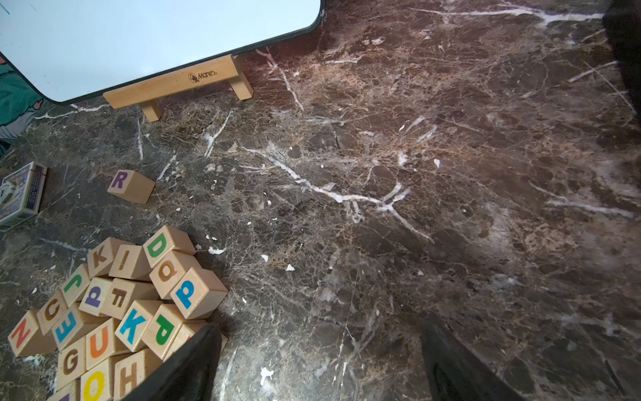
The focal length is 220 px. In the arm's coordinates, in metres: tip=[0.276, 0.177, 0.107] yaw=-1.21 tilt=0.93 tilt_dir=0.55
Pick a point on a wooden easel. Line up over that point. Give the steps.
Wooden easel: pixel (221, 69)
Where the gripper would land: (348, 328)
Offset right in the picture: about -0.124 m
Offset up in the picture: about 0.248 m
Picture right, in the arm's axes = (cos(yaw), sin(yaw)) = (cos(-1.21), sin(-1.21)) = (0.353, -0.936)
Picture up, in the arm's axes = (-sin(yaw), cos(yaw)) = (0.936, 0.353)
Move = offset right * picture right + offset up * picture up = -0.124 * (0.353, -0.936) + 0.248 * (0.936, 0.353) = (0.188, 0.204) m
Goal = tip + move = (0.276, 0.177) + (0.188, 0.204) = (0.464, 0.381) m
Distance to move = sqrt(0.188^2 + 0.204^2) = 0.277 m
Lined up to begin with (within 0.02 m)? 0.277 >= 0.02, so no
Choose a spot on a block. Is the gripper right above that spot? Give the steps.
Block: pixel (132, 187)
Where the gripper would land: (348, 328)
Offset right in the picture: about -0.247 m
Offset up in the picture: about 0.138 m
Picture right, in the arm's axes = (cos(yaw), sin(yaw)) = (cos(-1.21), sin(-1.21)) = (0.353, -0.936)
Picture up, in the arm's axes = (-sin(yaw), cos(yaw)) = (0.936, 0.353)
Move = offset right * picture right + offset up * picture up = -0.247 * (0.353, -0.936) + 0.138 * (0.936, 0.353) = (0.042, 0.280) m
Goal = tip + move = (0.276, 0.177) + (0.042, 0.280) = (0.318, 0.457) m
Distance to move = sqrt(0.042^2 + 0.280^2) = 0.283 m
Lined up (within 0.02 m)? 0.283 >= 0.02, so no
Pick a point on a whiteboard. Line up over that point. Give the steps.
Whiteboard: pixel (81, 47)
Where the gripper would land: (348, 328)
Offset right in the picture: about -0.297 m
Offset up in the picture: about 0.284 m
Picture right, in the arm's axes = (cos(yaw), sin(yaw)) = (cos(-1.21), sin(-1.21)) = (0.353, -0.936)
Picture up, in the arm's axes = (-sin(yaw), cos(yaw)) = (0.936, 0.353)
Move = offset right * picture right + offset up * picture up = -0.297 * (0.353, -0.936) + 0.284 * (0.936, 0.353) = (0.161, 0.378) m
Goal = tip + move = (0.276, 0.177) + (0.161, 0.378) = (0.437, 0.555) m
Distance to move = sqrt(0.161^2 + 0.378^2) = 0.411 m
Lined up to begin with (within 0.02 m)? 0.411 >= 0.02, so no
